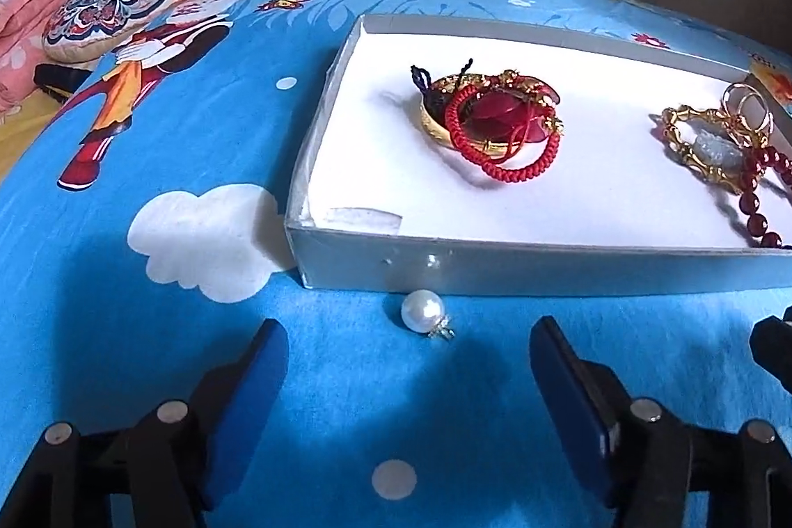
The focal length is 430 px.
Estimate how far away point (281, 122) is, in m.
0.218
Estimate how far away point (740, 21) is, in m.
0.609
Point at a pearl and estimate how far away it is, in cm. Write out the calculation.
Pixel: (420, 312)
Opposite edges: (415, 291), (430, 334)
Size in the image = √((430 - 415)² + (334 - 291)²) = 46 px
Real size ≈ 1.5 cm
Distance = focal length · real size / size in the image = 430 · 1.5 / 46 = 14.0 cm
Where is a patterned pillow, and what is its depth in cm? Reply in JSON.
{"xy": [123, 1], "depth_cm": 47.0}
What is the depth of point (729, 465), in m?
0.057
